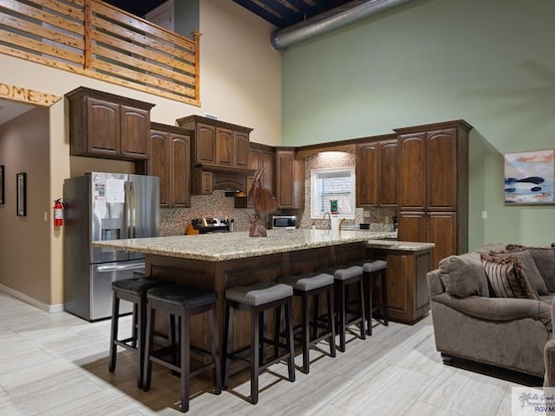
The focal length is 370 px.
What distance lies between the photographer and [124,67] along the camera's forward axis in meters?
5.70

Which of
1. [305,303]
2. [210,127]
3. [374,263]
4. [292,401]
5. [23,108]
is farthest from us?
[210,127]

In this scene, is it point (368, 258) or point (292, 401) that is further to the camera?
point (368, 258)

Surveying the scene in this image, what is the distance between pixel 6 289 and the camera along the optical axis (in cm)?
575

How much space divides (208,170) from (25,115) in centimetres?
270

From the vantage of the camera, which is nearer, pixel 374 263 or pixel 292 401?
pixel 292 401

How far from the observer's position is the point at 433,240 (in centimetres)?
552

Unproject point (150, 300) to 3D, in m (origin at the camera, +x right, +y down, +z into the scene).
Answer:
(-0.87, 0.63, 2.51)

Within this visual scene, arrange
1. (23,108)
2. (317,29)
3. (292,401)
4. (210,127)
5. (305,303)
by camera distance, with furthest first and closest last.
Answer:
(317,29)
(210,127)
(23,108)
(305,303)
(292,401)

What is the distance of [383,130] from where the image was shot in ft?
22.0

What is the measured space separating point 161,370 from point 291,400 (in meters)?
1.12

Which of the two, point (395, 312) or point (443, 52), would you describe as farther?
point (443, 52)

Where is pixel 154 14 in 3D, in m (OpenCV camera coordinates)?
(-2.48, -3.92, 7.44)

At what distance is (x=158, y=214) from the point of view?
205 inches

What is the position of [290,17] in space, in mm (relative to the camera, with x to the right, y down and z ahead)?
(271, -4037, 7867)

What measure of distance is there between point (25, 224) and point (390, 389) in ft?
17.0

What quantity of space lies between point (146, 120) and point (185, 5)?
3.02 meters

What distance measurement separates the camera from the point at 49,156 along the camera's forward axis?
4.57m

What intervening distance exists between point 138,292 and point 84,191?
226 cm

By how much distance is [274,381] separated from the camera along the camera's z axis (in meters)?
2.74

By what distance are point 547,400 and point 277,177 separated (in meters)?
6.08

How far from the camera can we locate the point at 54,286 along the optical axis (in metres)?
4.61

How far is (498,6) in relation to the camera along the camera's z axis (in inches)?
220
